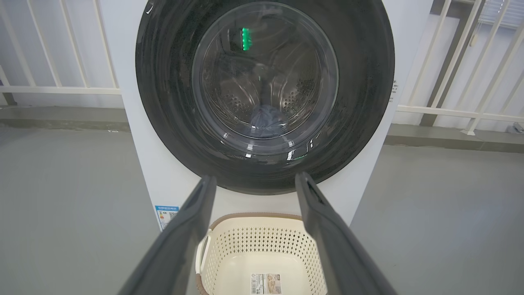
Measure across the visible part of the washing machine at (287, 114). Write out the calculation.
Actual size ~ 58.3 cm
Edge pixels: (127, 114), (393, 114)
Size in the image = 393 - 127 = 266 px
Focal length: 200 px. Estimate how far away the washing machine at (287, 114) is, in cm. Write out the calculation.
Distance from the camera = focal length * actual size / size in the image = 200 * 58.3 / 266 = 43.8 cm
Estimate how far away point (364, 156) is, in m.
0.48
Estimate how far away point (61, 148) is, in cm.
99.6
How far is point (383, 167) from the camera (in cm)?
104.1
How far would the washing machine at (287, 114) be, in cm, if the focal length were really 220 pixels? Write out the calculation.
Distance from the camera = focal length * actual size / size in the image = 220 * 58.3 / 266 = 48.2 cm
